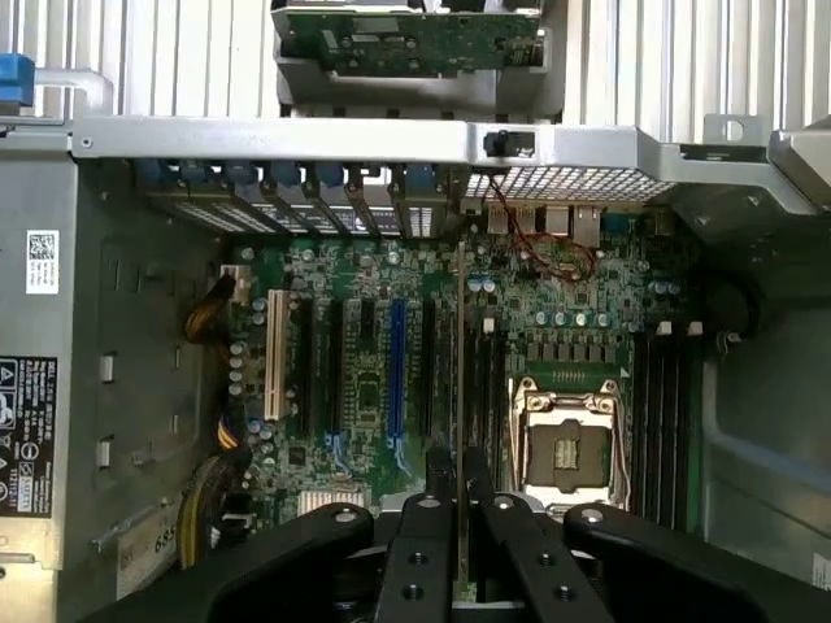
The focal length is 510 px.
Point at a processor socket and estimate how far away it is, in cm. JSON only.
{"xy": [566, 428], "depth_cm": 34.2}
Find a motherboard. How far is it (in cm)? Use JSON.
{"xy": [356, 375], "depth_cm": 34.8}
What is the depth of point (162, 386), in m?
0.277
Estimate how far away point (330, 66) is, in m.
0.344
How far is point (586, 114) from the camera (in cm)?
37.0
